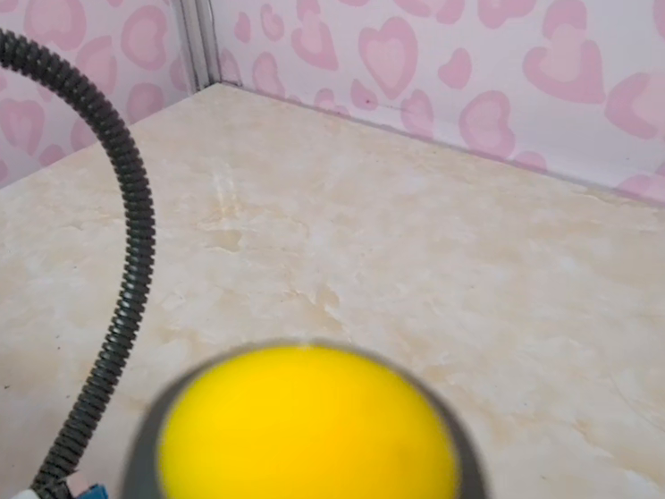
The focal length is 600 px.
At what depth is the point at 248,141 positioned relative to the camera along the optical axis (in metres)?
0.629

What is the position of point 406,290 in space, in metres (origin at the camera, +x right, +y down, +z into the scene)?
(0.050, 0.028, 0.426)

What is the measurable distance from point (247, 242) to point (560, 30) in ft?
0.984

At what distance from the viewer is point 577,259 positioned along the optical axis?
441mm

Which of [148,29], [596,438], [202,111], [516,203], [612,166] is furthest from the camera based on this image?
[148,29]

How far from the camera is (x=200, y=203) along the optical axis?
540 mm

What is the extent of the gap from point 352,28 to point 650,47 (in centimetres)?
28.4

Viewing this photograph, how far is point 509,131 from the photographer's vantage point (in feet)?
1.924

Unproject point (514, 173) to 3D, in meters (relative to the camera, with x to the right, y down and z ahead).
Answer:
(0.154, -0.058, 0.541)

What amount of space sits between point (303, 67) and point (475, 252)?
362mm

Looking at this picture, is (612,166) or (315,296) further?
(612,166)

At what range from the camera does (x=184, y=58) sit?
0.811 meters

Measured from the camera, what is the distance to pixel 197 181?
1.880 ft

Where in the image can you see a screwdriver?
(305, 484)

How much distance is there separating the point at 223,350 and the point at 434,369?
0.135m

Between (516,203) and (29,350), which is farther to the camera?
(516,203)

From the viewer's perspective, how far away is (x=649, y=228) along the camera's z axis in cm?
46.6

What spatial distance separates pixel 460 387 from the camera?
0.353 meters
